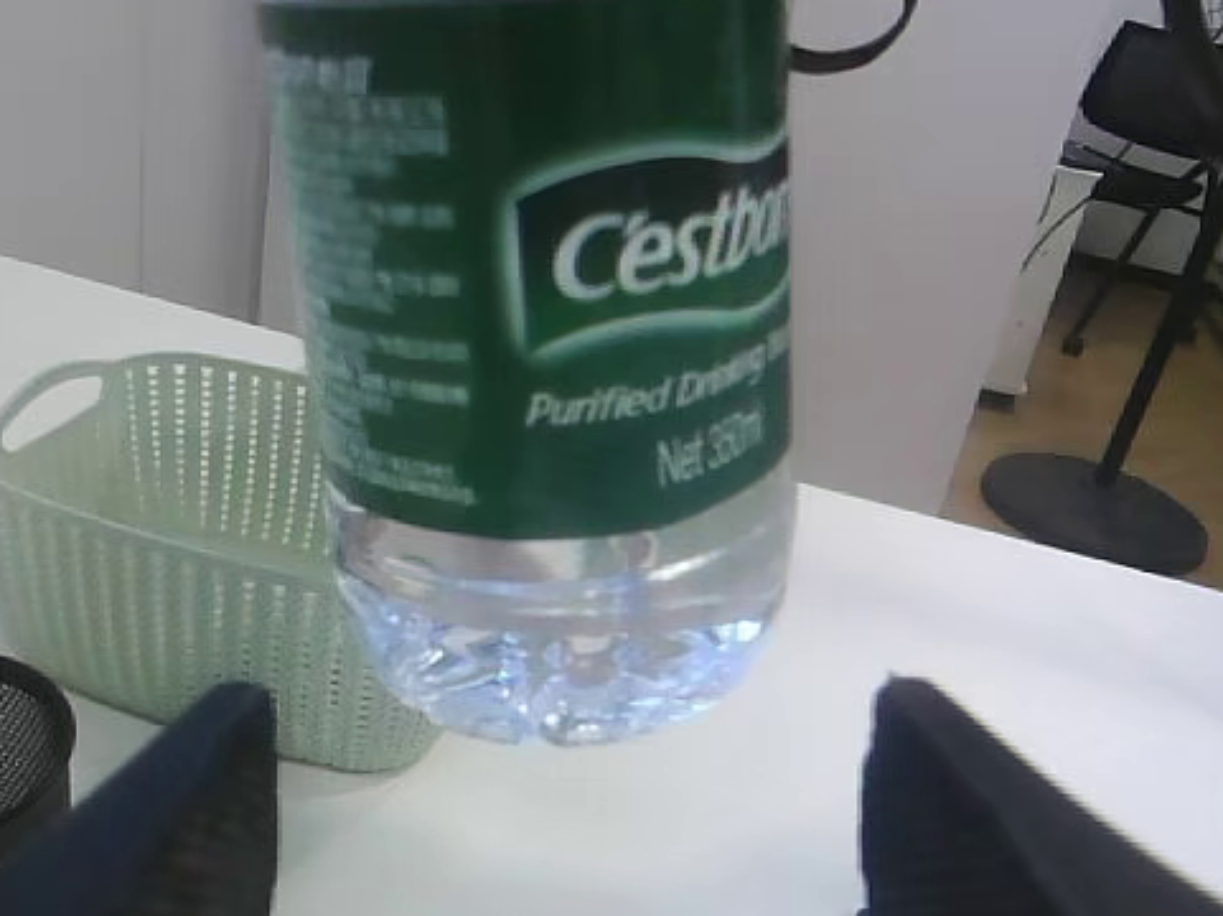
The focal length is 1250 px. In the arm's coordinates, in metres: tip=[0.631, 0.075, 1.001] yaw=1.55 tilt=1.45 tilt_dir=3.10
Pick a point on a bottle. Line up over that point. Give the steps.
Bottle: pixel (535, 304)
Going straight down, the gripper lands: below the picture
Gap right in the picture ≈ -0.010 m
Gap up in the picture ≈ 0.022 m
Picture right, in the arm's axes = (cos(yaw), sin(yaw)) = (cos(1.55), sin(1.55)) = (0.021, 1.000)
Picture up, in the arm's axes = (-sin(yaw), cos(yaw)) = (-1.000, 0.021)
Move = gap right × picture right + gap up × picture up = -0.010 × (0.021, 1.000) + 0.022 × (-1.000, 0.021) = (-0.022, -0.010) m
Goal = tip + move = (0.631, 0.075) + (-0.022, -0.010) = (0.609, 0.065) m
Length of the move = √((-0.022)² + (-0.010)²) = 0.024 m
Lined up to begin with (within 0.02 m)? 0.024 ≥ 0.02, so no
